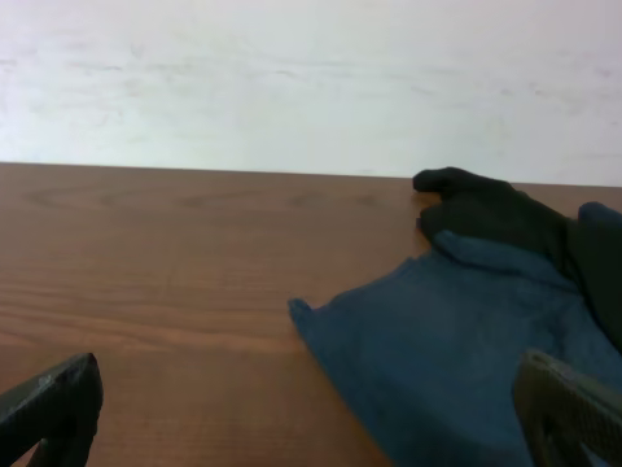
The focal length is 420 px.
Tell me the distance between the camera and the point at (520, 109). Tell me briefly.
0.553 metres from the camera.
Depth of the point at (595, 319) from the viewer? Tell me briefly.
Approximately 0.324 metres.
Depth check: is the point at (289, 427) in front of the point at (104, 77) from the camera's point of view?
yep
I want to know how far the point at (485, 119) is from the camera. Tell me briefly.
Somewhere near 0.561 metres.
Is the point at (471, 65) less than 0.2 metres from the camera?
nope
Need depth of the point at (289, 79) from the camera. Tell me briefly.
Approximately 0.530 metres.
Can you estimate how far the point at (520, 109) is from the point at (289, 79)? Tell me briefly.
Approximately 0.304 metres.
